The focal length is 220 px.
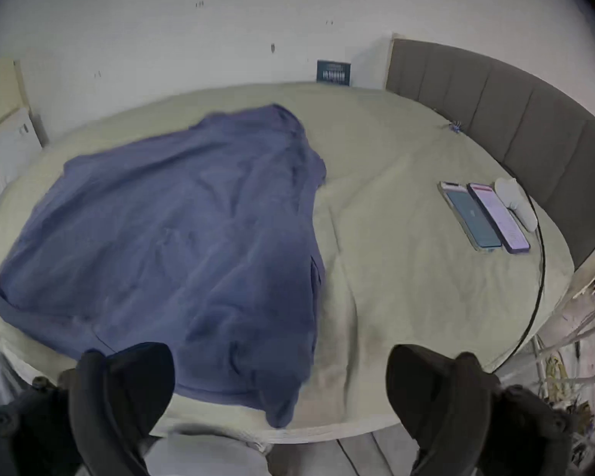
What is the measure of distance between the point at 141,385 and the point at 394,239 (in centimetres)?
26.1

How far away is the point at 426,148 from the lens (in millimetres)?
404

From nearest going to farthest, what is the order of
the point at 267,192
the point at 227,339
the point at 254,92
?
the point at 227,339
the point at 267,192
the point at 254,92

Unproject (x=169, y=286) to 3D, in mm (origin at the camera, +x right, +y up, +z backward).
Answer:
(-133, -51, -199)

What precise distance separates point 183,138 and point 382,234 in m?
0.395

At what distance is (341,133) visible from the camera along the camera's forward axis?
0.413 meters

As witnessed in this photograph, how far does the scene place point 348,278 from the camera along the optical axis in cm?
20.9

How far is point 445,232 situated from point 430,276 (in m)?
0.086

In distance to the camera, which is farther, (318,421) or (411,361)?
(318,421)

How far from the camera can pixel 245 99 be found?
0.608 meters

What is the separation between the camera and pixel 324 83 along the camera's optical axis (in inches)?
35.78

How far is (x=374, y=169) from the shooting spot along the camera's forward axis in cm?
33.0

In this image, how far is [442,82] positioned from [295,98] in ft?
1.722

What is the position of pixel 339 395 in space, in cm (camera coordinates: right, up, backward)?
(3.6, -12.6, -14.3)

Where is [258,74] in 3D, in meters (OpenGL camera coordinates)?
(-0.178, 0.815, -0.871)

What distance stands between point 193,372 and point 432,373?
0.181 meters

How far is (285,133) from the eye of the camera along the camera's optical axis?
361mm

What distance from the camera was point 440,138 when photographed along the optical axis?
1.457 feet

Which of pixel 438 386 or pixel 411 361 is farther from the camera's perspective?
pixel 411 361

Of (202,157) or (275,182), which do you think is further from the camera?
(202,157)

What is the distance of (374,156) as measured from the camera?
356 mm

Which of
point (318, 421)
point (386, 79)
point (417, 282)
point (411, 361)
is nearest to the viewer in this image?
point (411, 361)

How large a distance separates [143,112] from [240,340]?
950 mm
